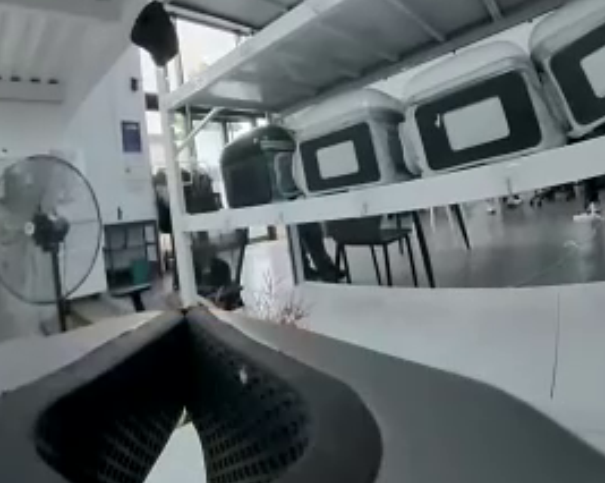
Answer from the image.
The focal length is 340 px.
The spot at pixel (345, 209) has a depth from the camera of 70.1cm.
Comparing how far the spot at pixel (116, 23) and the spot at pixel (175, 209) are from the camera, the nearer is the spot at pixel (175, 209).
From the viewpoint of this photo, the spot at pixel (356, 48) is 94.6cm away.
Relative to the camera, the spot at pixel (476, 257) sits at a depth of 313.0cm.
